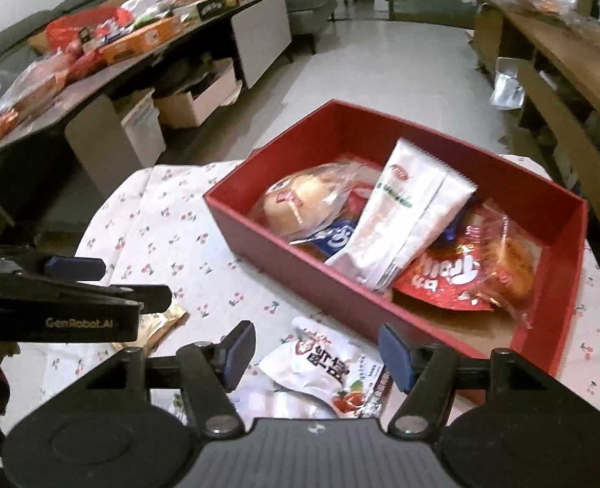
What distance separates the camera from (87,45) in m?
0.624

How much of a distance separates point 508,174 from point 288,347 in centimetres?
24.5

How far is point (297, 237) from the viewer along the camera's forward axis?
0.267 metres

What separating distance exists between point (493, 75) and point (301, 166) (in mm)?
1069

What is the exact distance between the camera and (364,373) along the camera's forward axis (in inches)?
8.71

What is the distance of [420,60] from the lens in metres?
1.321

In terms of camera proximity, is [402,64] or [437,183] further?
[402,64]

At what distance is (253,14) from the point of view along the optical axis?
925 mm

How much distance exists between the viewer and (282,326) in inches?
10.08

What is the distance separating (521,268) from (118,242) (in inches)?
16.24

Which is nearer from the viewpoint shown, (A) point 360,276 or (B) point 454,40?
(A) point 360,276

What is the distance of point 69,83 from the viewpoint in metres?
0.573

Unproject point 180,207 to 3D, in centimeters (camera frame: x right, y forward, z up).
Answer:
(-14.1, 36.1, 4.3)

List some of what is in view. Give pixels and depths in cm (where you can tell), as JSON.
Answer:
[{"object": "red box", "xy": [270, 252], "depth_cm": 24.0}, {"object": "golden pastry", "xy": [510, 265], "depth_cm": 20.8}, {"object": "blue wrapper", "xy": [339, 235]}, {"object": "red bag", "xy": [451, 274], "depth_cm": 24.1}, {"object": "long white packet", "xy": [408, 217], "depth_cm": 23.6}, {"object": "glossy white pouch", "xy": [326, 371], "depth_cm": 21.1}]

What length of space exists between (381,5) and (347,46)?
1.211 metres

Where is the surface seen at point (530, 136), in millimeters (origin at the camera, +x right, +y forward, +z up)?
(571, 622, 277)

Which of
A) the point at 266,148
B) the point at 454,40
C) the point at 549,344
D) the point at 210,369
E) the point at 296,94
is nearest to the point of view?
the point at 210,369

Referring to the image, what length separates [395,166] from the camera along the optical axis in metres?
0.248
